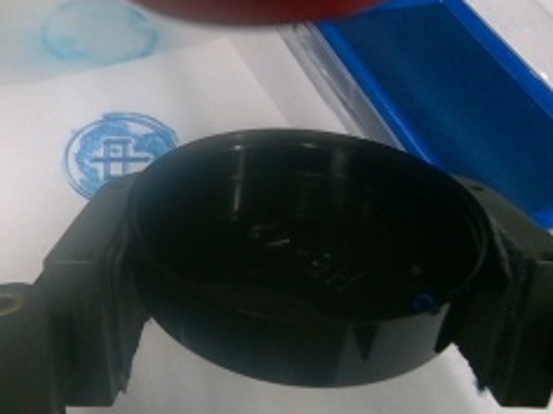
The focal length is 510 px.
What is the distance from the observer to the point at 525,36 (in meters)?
0.28

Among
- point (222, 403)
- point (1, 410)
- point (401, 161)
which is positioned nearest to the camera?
point (1, 410)

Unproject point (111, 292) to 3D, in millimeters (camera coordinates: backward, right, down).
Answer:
(-73, -24, 12)

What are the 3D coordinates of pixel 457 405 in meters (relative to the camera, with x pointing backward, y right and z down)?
(-0.156, 0.054, 0.059)

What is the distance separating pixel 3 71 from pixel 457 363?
0.20 metres

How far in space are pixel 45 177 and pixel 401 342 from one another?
14.0 centimetres

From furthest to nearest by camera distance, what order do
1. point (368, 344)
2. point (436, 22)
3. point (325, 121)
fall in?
point (436, 22), point (325, 121), point (368, 344)

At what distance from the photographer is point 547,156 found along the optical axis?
0.670 ft

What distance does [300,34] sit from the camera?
23.5 cm

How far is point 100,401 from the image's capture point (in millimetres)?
73

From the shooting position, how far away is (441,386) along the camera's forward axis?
15.8 cm

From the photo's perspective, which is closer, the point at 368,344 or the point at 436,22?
the point at 368,344

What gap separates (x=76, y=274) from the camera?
0.224ft

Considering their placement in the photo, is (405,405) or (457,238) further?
(405,405)

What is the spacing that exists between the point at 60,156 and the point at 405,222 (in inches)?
4.85

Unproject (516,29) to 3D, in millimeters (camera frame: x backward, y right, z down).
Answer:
(-280, 129, -96)

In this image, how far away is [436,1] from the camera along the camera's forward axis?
9.93 inches

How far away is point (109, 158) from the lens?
0.592 ft

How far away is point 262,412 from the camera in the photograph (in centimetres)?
14.3

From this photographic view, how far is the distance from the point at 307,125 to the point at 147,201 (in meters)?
0.12

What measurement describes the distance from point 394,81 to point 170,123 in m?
0.09

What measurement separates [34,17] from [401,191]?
182mm

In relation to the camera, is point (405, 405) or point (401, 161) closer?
point (401, 161)
